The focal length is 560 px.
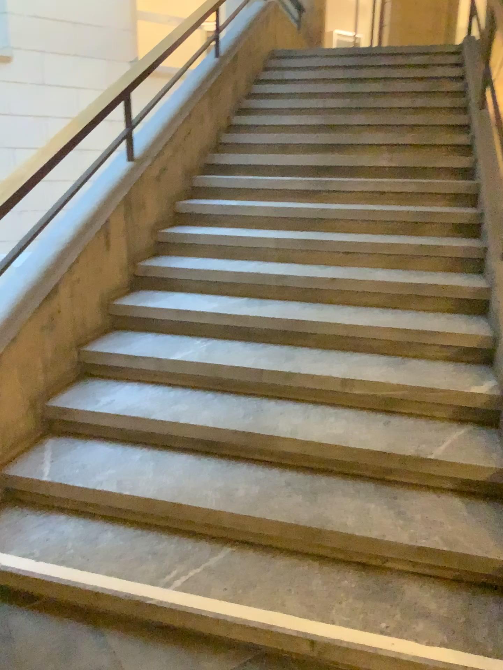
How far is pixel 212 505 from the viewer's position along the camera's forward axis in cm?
204

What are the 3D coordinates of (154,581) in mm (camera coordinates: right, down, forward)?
(-317, 839, 1849)

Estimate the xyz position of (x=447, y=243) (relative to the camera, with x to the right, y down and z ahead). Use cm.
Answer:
(113, -48, 321)

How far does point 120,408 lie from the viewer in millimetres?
2449

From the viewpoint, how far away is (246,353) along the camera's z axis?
2.71 meters

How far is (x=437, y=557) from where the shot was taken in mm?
1884

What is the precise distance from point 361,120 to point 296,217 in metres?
1.53

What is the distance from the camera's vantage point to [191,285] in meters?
3.16

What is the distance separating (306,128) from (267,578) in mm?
3659

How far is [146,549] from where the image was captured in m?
2.00

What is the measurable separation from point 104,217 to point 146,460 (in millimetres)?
1342

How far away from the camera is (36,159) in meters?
2.50

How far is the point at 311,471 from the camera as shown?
88.9 inches

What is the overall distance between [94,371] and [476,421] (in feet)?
5.85

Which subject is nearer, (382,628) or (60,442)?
(382,628)

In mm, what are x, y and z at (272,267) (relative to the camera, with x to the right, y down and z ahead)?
(127, -351, 3232)

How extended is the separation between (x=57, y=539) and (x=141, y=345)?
1.02 metres

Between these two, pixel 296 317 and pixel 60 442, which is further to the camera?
pixel 296 317

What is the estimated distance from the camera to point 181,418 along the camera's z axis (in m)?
2.38

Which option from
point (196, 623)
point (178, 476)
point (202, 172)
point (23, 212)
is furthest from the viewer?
point (202, 172)

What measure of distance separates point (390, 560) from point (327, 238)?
2.00 metres

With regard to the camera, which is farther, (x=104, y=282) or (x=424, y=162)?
(x=424, y=162)

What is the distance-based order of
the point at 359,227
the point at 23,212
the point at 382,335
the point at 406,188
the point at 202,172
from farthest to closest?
the point at 202,172 > the point at 406,188 > the point at 359,227 > the point at 382,335 > the point at 23,212
